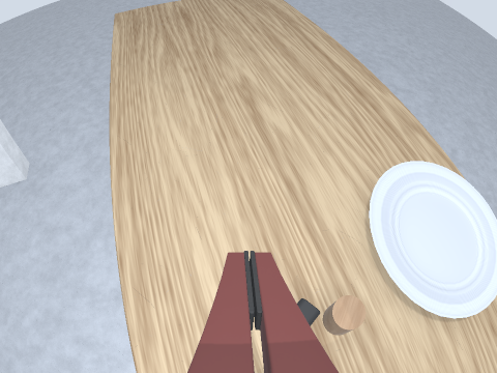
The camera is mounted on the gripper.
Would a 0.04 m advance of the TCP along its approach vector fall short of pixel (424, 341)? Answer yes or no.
Yes.

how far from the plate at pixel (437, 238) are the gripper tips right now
0.336 m.

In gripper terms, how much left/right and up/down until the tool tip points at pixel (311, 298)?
Right 0.081 m, down 0.148 m.

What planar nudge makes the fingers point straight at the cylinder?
Right 0.102 m, down 0.132 m.

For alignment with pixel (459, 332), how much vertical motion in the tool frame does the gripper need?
Down 0.181 m.

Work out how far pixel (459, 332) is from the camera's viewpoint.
0.252 m.

